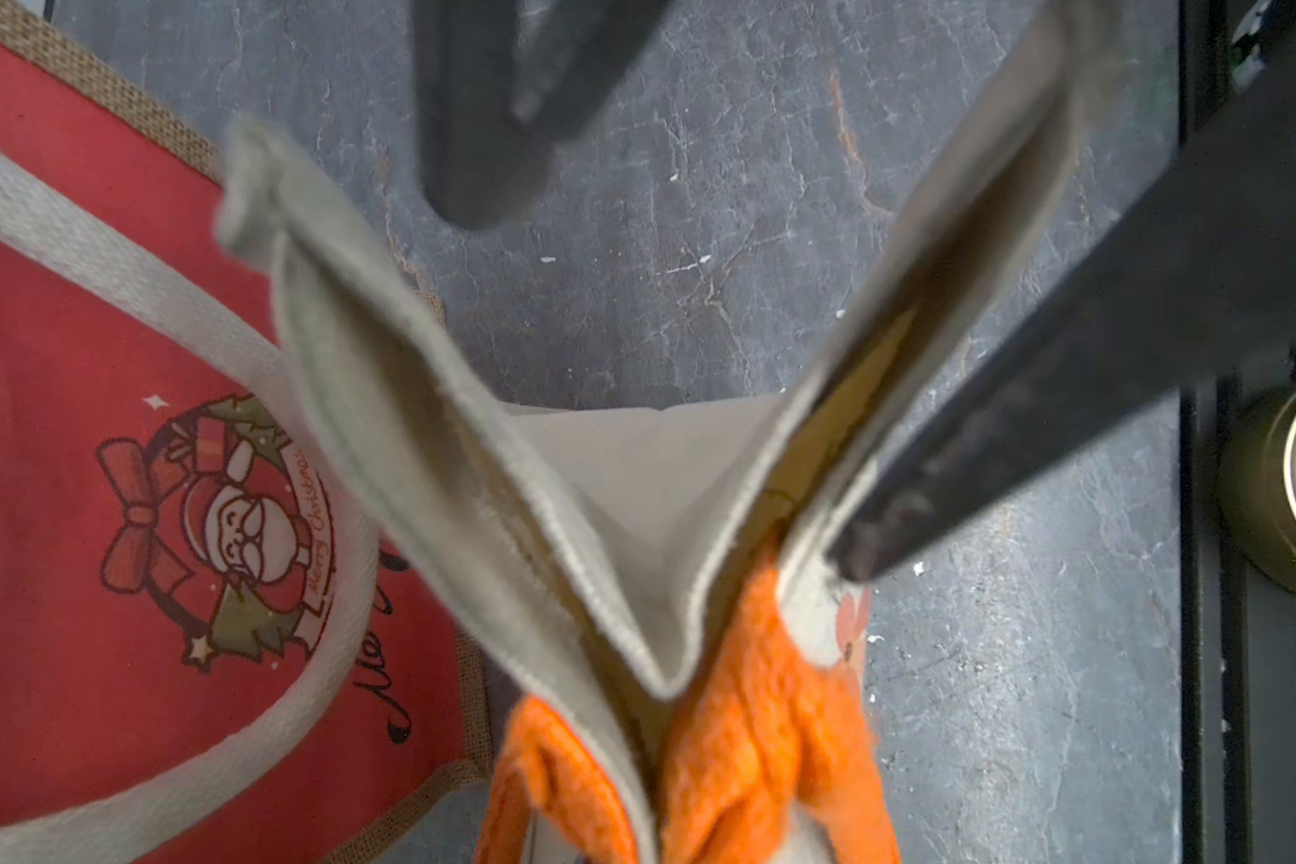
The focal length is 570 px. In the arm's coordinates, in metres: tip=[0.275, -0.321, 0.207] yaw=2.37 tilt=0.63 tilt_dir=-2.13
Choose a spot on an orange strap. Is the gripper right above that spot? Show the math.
Orange strap: pixel (548, 776)
Going straight down, the gripper lands at: (715, 651)
Gap right in the image: about -0.006 m
Gap up in the image: about 0.015 m (measured parallel to the ground, though from here the point appears below the landing spot)
Image right, in the arm's axes = (cos(yaw), sin(yaw)) = (cos(2.37), sin(2.37)) = (-0.717, 0.697)
Image up, in the arm's axes = (-sin(yaw), cos(yaw)) = (-0.697, -0.717)
Move = gap right * image right + gap up * image up = -0.006 * (-0.717, 0.697) + 0.015 * (-0.697, -0.717) = (-0.006, -0.015) m
New position = tip + move = (0.275, -0.321) + (-0.006, -0.015) = (0.269, -0.336) m
Length of the move = sqrt((-0.006)^2 + (-0.015)^2) = 0.016 m
Lined up (within 0.02 m)? 0.016 < 0.02, so yes
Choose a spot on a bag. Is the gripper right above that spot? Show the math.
Bag: pixel (161, 687)
Going straight down, the gripper lands at: (715, 651)
Gap right in the image: about -0.160 m
Gap up in the image: about 0.006 m (measured parallel to the ground, though from here the point appears below the landing spot)
Image right, in the arm's axes = (cos(yaw), sin(yaw)) = (cos(2.37), sin(2.37)) = (-0.717, 0.697)
Image up, in the arm's axes = (-sin(yaw), cos(yaw)) = (-0.697, -0.717)
Move = gap right * image right + gap up * image up = -0.160 * (-0.717, 0.697) + 0.006 * (-0.697, -0.717) = (0.111, -0.116) m
New position = tip + move = (0.275, -0.321) + (0.111, -0.116) = (0.386, -0.437) m
Length of the move = sqrt(0.111^2 + (-0.116)^2) = 0.161 m
Lined up (within 0.02 m)? 0.161 >= 0.02, so no
